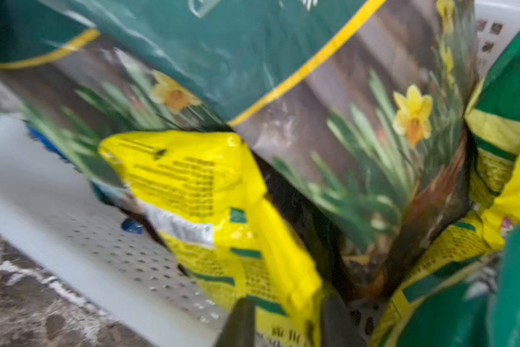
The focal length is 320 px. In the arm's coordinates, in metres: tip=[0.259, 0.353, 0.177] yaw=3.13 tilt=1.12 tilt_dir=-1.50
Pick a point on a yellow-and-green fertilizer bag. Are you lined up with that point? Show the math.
Yellow-and-green fertilizer bag: at (193, 179)
Going straight down, the gripper lands at: (303, 338)
Offset right in the picture ≈ -0.027 m
Offset up in the picture ≈ 0.034 m
Picture right, in the arm's axes = (cos(yaw), sin(yaw)) = (cos(3.13), sin(3.13)) = (-1.000, 0.012)
Picture up, in the arm's axes = (-sin(yaw), cos(yaw)) = (-0.012, -1.000)
Move = offset right * picture right + offset up * picture up = -0.027 * (-1.000, 0.012) + 0.034 * (-0.012, -1.000) = (0.027, -0.034) m
Goal = tip + move = (0.259, 0.353) + (0.027, -0.034) = (0.286, 0.319) m
Distance to move = sqrt(0.027^2 + (-0.034)^2) = 0.043 m
Lined up (within 0.02 m)? 0.043 >= 0.02, so no
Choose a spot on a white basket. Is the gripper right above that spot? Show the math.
White basket: at (27, 194)
Going straight down, the gripper lands at: (303, 338)
Offset right in the picture ≈ -0.175 m
Offset up in the picture ≈ 0.075 m
Picture right, in the arm's axes = (cos(yaw), sin(yaw)) = (cos(3.13), sin(3.13)) = (-1.000, 0.012)
Picture up, in the arm's axes = (-sin(yaw), cos(yaw)) = (-0.012, -1.000)
Move = offset right * picture right + offset up * picture up = -0.175 * (-1.000, 0.012) + 0.075 * (-0.012, -1.000) = (0.174, -0.077) m
Goal = tip + move = (0.259, 0.353) + (0.174, -0.077) = (0.433, 0.276) m
Distance to move = sqrt(0.174^2 + (-0.077)^2) = 0.190 m
Lined up (within 0.02 m)? 0.190 >= 0.02, so no
